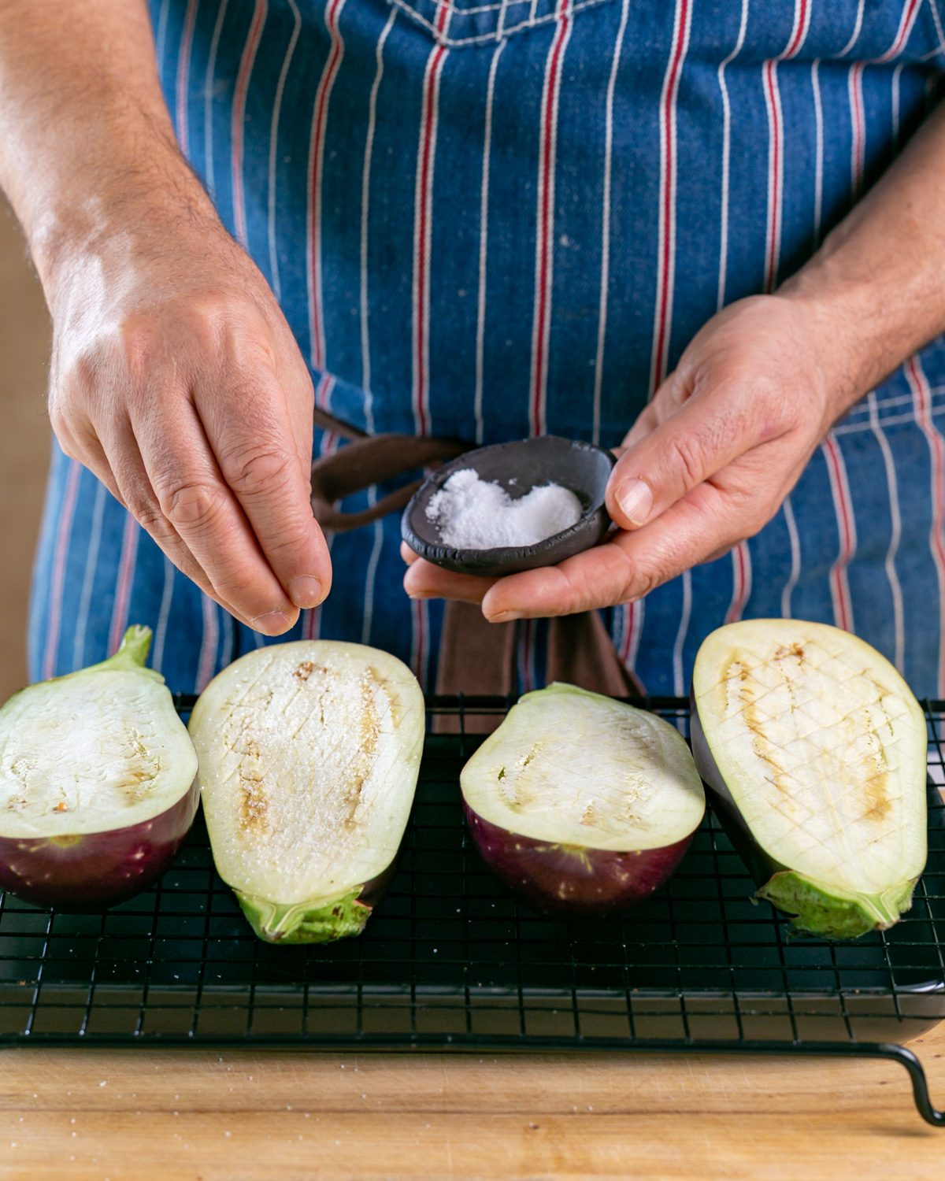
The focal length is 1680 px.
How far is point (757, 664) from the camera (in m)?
0.656
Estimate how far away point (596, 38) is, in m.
0.723
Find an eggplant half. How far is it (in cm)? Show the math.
Location: (813, 770)
Edge pixels: (756, 619), (874, 928)
Size in the image = sqrt((874 - 756)**2 + (928 - 619)**2) = 331 px
True size ~ 12.2 cm
Depth = focal length * true size / size in the image = 1680 * 12.2 / 331 = 61.9 cm
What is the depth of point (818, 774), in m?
0.622
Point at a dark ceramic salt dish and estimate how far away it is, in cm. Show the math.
Location: (519, 484)
Edge pixels: (405, 538), (609, 472)
Size in the image = sqrt((609 - 405)**2 + (538 - 472)**2) = 214 px
True size ~ 9.0 cm
Depth = focal length * true size / size in the image = 1680 * 9.0 / 214 = 70.7 cm
